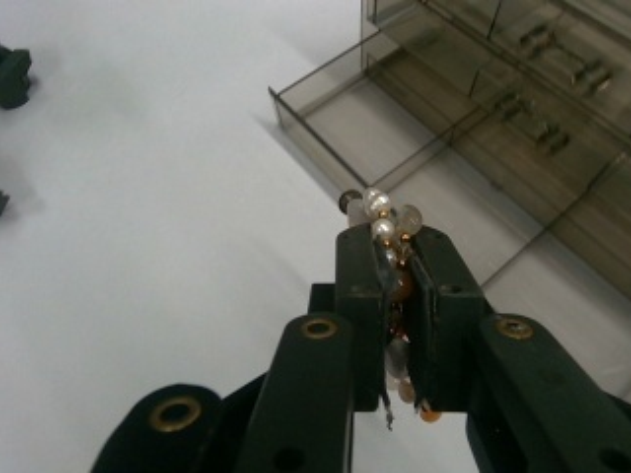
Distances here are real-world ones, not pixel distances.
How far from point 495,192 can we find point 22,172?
26.6 centimetres

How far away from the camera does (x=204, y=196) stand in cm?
24.1

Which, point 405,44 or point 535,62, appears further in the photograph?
point 405,44

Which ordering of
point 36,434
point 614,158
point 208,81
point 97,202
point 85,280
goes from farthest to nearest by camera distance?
point 208,81 > point 97,202 > point 85,280 > point 36,434 > point 614,158

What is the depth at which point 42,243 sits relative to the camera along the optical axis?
0.770ft

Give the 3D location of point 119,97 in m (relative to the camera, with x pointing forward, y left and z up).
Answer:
(0.279, 0.122, 0.087)

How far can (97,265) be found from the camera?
0.226m

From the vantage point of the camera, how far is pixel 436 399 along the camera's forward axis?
0.259 feet

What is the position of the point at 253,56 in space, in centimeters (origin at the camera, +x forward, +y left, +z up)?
(28.9, 4.1, 12.0)

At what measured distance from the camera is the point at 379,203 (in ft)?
0.401

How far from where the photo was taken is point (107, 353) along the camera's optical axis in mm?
204

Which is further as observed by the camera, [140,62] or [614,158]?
[140,62]

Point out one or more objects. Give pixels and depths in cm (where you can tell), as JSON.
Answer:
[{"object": "clear organizer", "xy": [628, 160]}, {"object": "open drawer", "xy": [399, 129], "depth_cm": 24.4}]

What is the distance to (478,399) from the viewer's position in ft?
0.235

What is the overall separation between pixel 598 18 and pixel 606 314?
0.129 meters

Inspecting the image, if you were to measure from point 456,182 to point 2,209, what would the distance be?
24.4cm

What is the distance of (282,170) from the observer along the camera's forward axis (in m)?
0.245

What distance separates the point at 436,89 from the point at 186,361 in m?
0.190
